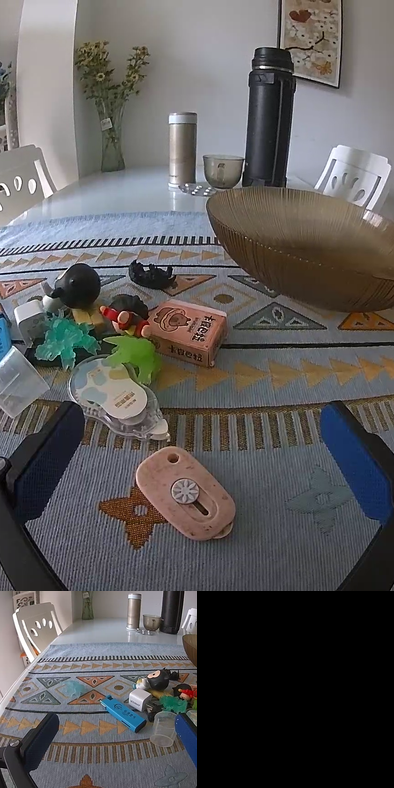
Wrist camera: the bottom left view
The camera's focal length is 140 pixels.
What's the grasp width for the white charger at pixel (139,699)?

32 mm

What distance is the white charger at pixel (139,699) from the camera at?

209 mm

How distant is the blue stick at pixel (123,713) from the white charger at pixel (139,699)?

34 mm

